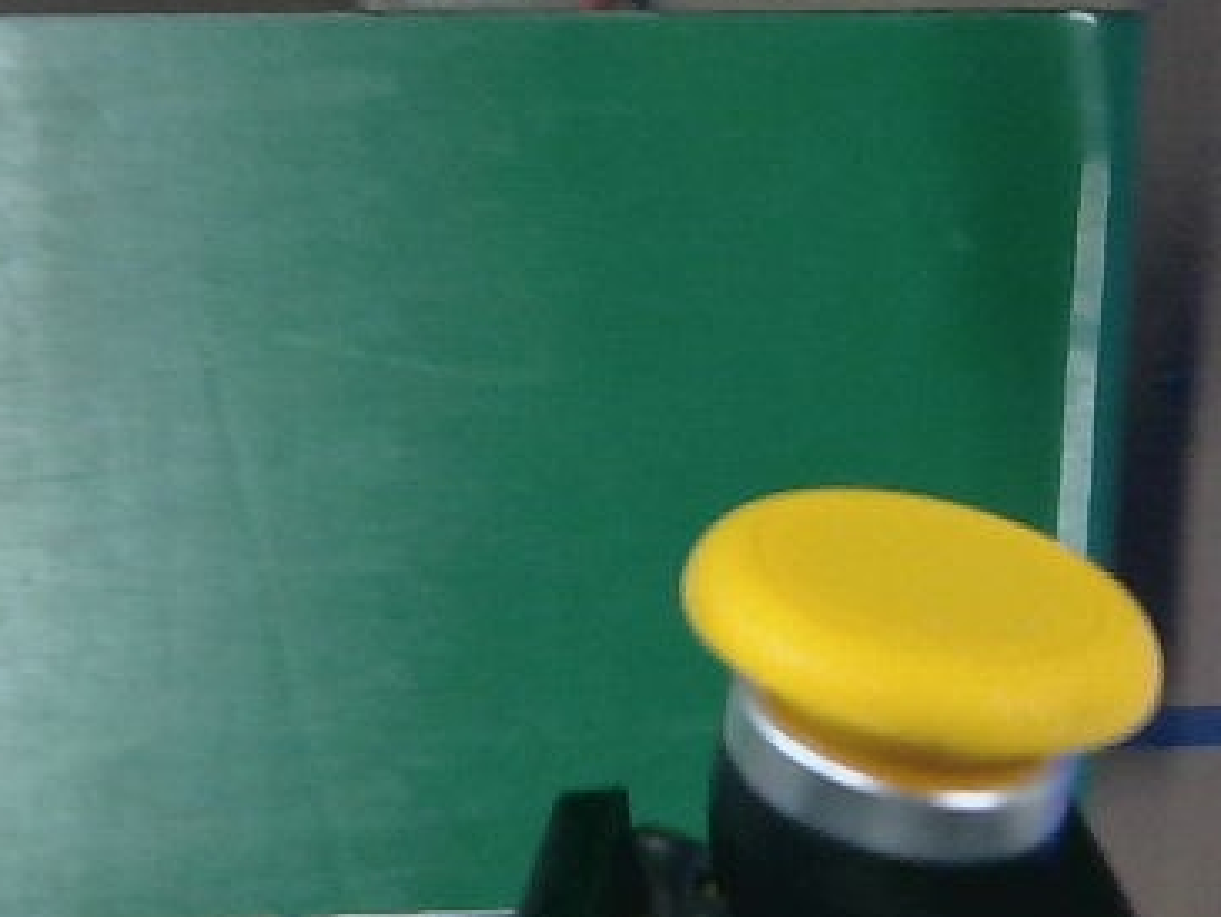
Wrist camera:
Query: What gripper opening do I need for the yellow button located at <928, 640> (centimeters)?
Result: My estimate is 4.0 centimeters.
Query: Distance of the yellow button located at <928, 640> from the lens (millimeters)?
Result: It's about 127 millimeters away.
